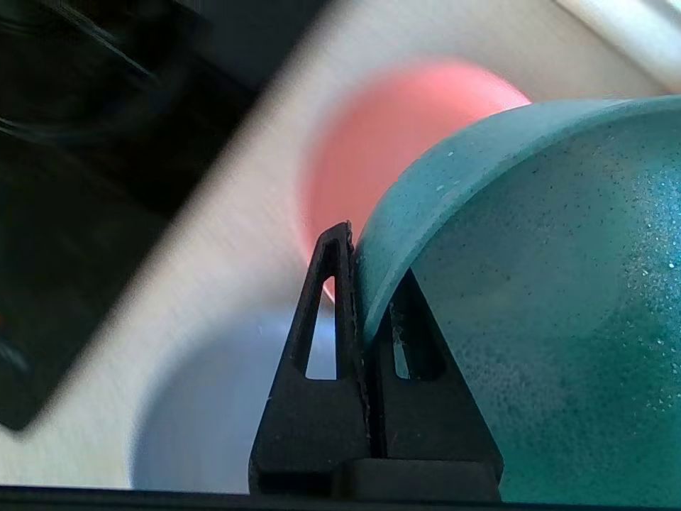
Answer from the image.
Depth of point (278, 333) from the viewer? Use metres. 0.327 m
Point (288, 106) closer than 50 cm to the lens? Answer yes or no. yes
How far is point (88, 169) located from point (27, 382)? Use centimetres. 15.0 cm
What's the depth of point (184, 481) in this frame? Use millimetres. 302 mm
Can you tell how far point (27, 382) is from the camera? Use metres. 0.295 m
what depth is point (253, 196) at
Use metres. 0.331 m
